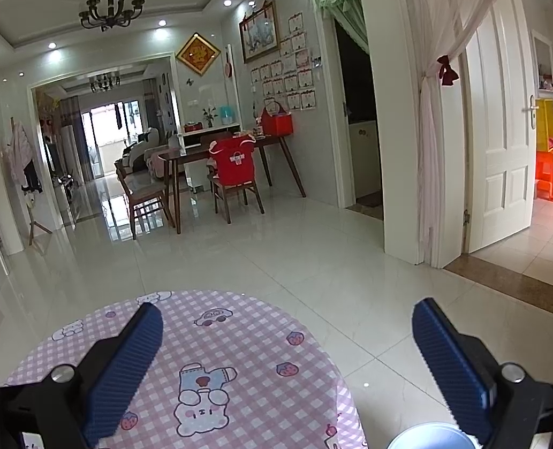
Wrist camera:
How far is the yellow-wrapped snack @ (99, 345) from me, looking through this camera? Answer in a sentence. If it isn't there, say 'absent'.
absent
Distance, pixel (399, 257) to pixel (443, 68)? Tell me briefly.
Approximately 1.20 m.
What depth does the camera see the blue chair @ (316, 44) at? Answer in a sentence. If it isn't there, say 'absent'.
absent
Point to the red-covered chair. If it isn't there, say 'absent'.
(233, 167)
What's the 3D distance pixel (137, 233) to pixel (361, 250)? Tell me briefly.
Roughly 2.29 m.
